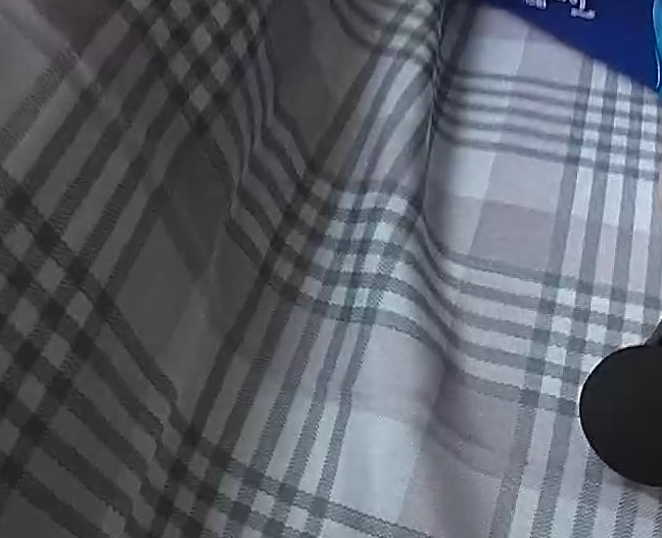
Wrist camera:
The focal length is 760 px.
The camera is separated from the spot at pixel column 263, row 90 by 22 cm.
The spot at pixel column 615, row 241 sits 23 cm from the camera.
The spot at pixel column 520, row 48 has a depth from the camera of 30 cm.
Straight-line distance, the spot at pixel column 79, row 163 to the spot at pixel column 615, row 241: 16 cm.
